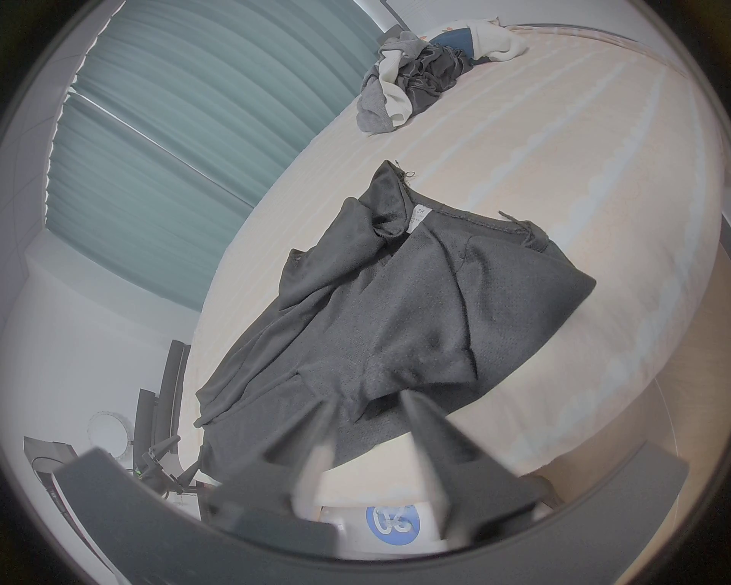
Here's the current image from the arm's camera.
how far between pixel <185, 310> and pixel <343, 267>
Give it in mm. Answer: 2842 millimeters
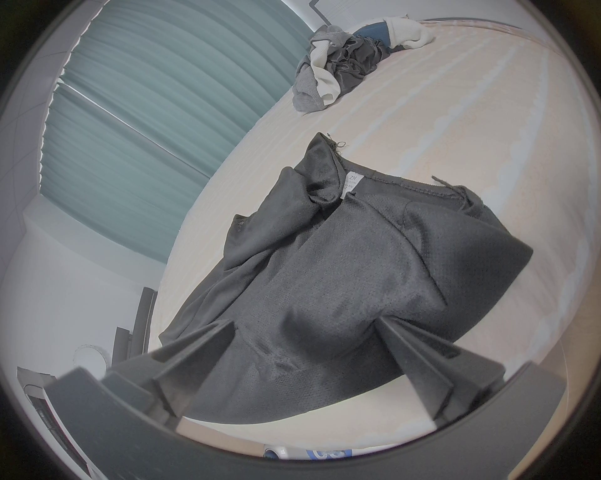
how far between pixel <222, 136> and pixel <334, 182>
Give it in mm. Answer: 1640 millimeters
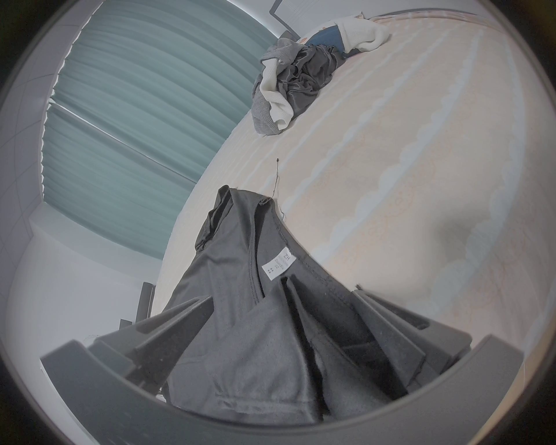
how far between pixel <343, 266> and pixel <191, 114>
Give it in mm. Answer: 1724 millimeters
